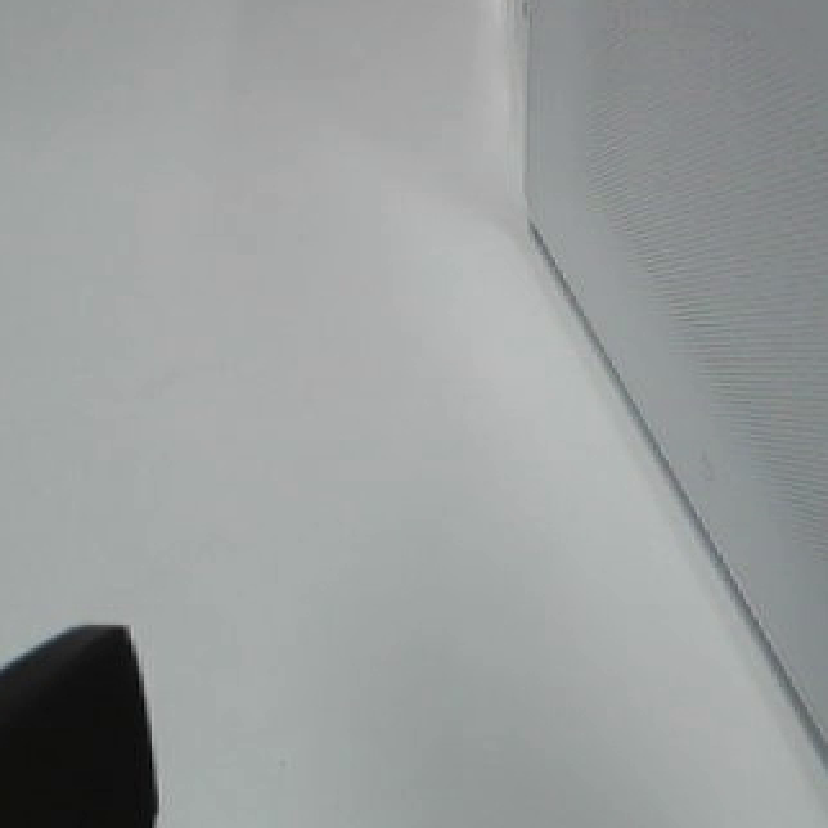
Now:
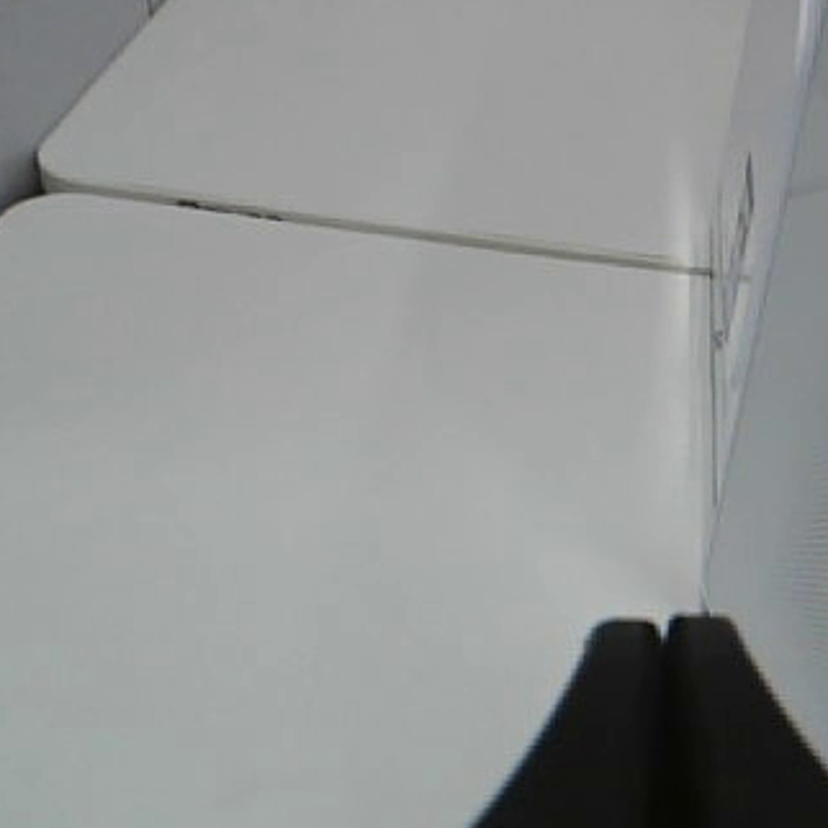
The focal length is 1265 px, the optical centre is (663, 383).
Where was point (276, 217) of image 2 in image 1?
out of view
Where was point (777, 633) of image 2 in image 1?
[576, 212]
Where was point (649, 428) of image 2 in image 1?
[472, 93]
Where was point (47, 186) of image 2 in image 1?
out of view
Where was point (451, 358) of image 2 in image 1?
[288, 50]
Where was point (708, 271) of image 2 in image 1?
out of view
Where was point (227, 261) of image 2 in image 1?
out of view
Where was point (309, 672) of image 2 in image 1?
[202, 299]
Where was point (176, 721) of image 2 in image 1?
[95, 343]
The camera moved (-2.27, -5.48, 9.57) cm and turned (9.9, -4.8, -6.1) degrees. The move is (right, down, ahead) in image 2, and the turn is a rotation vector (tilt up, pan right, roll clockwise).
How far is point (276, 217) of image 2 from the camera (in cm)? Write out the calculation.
Match in image 1: out of view, so can't triangulate
Estimated depth ≈ 60.5 cm
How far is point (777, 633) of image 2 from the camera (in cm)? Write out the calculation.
Match in image 1: (576, 212)
Lens distortion: small
Corrected for the turn = (576, 212) rotated by (-9.9, 4.8, 6.1) degrees = (689, 429)
Parallax in y = 429 - 633 = -204 px
Pixels from centre = 429 - 383 = 46 px
Depth = (focal length · move down - pixels from centre · move ahead) / parallax = (1265 · (-5.48) - 46 · 9.57) / (-204) = (-6932.2 - 440.22) / (-204) = -7372.42 / (-204) = 36.1 cm
